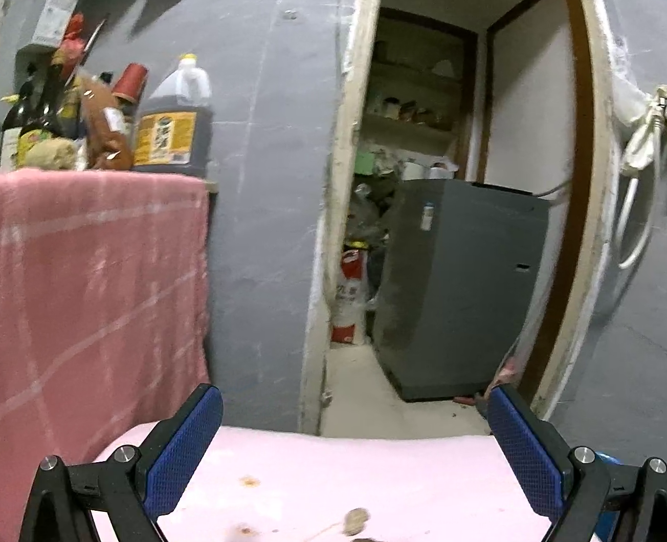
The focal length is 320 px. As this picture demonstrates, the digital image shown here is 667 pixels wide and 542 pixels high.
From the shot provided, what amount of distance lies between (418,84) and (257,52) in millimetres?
1577

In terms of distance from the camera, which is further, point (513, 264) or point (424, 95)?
point (424, 95)

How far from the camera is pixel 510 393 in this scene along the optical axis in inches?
3.55

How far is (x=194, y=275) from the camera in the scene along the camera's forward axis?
471mm

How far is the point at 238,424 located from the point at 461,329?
819 mm

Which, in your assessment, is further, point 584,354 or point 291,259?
point 584,354

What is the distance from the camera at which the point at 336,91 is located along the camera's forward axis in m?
0.537

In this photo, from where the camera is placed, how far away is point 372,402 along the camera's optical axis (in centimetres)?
113.7

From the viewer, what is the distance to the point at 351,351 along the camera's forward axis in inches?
60.28

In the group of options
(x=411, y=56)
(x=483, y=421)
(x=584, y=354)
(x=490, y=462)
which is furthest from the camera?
(x=411, y=56)

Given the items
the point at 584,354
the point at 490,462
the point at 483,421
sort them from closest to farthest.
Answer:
the point at 490,462 → the point at 584,354 → the point at 483,421

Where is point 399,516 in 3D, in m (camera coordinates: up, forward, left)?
(-0.201, 0.196, -0.052)

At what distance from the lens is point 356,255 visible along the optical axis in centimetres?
157.5

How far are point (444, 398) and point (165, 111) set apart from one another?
4.340 feet

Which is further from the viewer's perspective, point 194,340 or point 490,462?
point 194,340

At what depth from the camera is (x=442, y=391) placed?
1142mm

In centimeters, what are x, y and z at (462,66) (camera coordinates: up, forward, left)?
(137.6, 163.1, -81.9)

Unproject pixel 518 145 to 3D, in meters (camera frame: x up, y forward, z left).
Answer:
(0.642, 1.270, -0.896)

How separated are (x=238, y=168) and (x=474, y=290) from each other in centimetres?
86.8

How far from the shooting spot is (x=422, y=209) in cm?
110.4

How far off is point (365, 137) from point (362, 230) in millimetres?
607

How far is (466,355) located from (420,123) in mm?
1409

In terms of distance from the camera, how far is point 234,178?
0.559 meters
